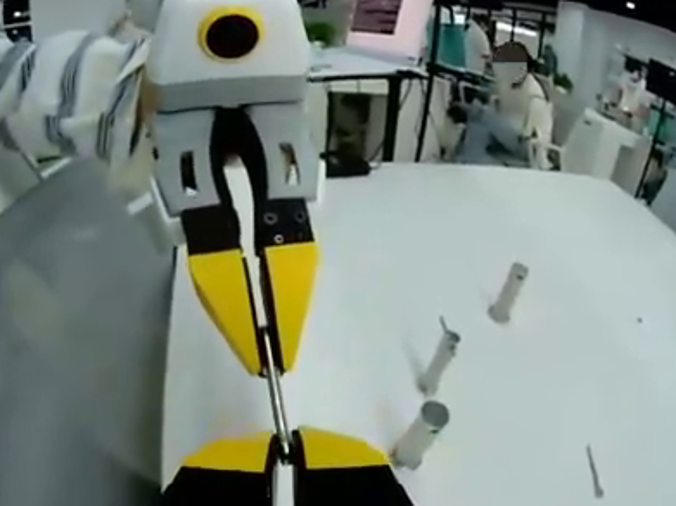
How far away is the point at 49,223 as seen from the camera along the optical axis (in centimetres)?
23.1

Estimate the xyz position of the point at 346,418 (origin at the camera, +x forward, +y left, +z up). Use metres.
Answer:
(0.257, -0.010, -0.124)

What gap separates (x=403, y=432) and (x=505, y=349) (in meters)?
0.15

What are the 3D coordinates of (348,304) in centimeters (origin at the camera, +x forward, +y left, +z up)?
(36.2, -1.1, -5.1)

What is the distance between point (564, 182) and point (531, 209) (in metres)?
0.29

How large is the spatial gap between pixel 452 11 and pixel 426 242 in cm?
183.5

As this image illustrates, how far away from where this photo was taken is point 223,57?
0.14 m

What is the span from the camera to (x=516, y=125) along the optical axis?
77.64 inches

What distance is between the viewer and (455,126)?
233.6cm

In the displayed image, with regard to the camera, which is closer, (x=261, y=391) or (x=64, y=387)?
(x=64, y=387)

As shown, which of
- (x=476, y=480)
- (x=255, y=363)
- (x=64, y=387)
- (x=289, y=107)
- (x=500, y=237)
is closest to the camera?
(x=255, y=363)

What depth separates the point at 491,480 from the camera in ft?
0.72

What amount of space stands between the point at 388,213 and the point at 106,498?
477 mm

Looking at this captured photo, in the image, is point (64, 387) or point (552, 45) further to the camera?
point (552, 45)

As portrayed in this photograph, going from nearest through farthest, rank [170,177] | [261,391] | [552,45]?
1. [170,177]
2. [261,391]
3. [552,45]

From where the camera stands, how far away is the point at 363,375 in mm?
293

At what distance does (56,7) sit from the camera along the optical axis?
7.617 feet

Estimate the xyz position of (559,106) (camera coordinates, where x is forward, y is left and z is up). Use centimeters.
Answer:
(231.6, -177.0, 113.3)

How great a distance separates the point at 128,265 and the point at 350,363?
0.23m

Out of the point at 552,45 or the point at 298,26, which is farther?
the point at 552,45

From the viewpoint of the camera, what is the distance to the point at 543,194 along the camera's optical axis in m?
0.69

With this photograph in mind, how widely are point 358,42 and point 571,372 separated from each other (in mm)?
870

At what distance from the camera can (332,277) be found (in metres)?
0.40
